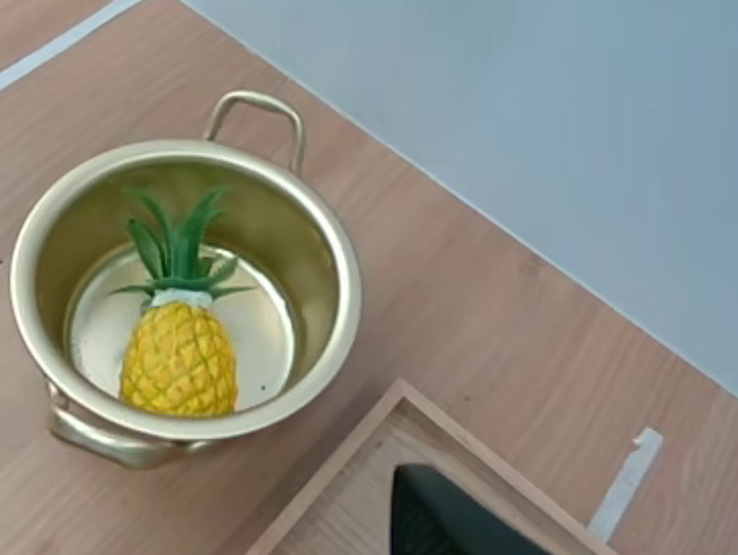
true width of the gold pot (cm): 16
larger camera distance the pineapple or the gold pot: gold pot
